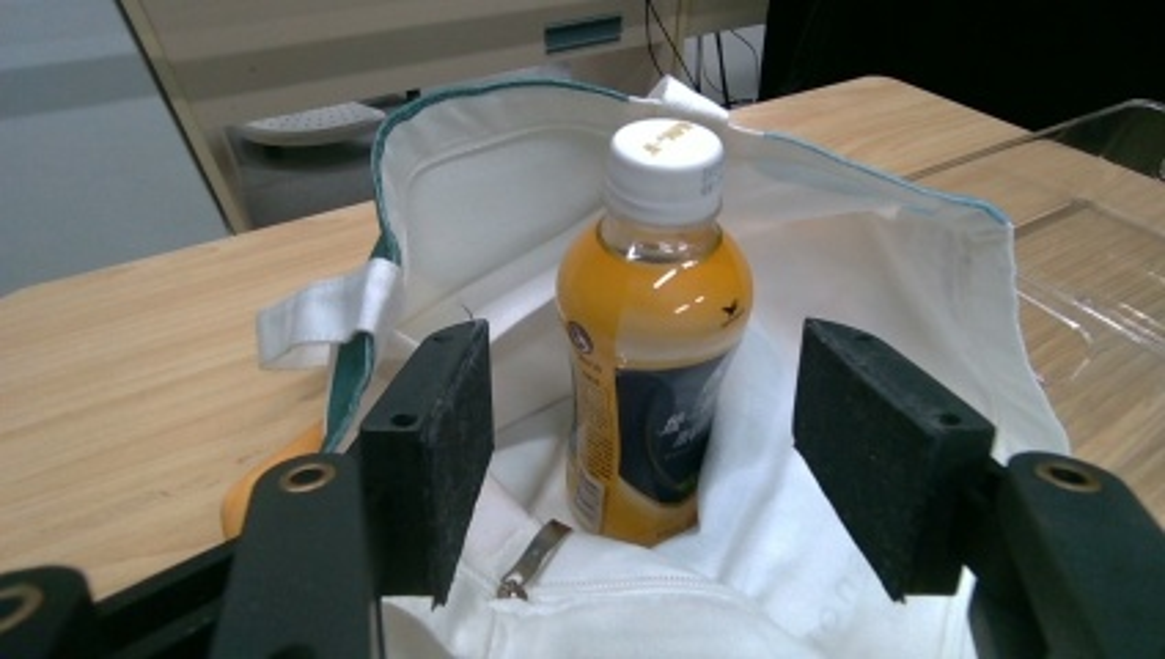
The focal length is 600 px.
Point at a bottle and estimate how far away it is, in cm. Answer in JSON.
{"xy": [655, 341], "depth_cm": 16.6}
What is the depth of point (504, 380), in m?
0.262
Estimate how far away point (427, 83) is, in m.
1.383
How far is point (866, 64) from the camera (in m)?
1.494
